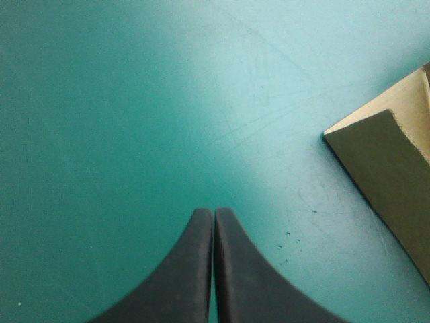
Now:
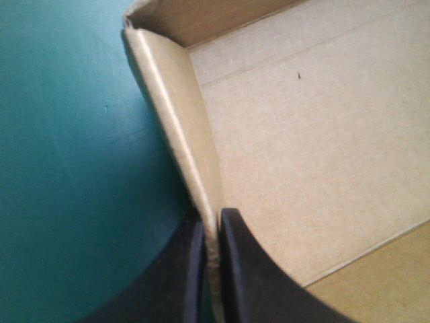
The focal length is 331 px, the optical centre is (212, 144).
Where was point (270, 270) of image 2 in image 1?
on the gripper
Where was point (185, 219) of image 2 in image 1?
on the gripper
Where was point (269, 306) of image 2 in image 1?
on the gripper
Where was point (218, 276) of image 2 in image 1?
on the gripper
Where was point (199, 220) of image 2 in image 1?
on the gripper
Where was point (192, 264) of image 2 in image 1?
on the gripper
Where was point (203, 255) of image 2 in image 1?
on the gripper
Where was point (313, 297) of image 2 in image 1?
on the gripper
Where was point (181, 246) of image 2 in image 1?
on the gripper
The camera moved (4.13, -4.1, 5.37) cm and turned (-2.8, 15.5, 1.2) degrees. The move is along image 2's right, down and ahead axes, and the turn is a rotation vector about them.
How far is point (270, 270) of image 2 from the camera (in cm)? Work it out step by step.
Match in image 1: it moves with the camera, so can't triangulate
Depth: about 7.8 cm
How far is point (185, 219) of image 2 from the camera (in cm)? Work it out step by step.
Match in image 1: it moves with the camera, so can't triangulate
Depth: about 10.6 cm
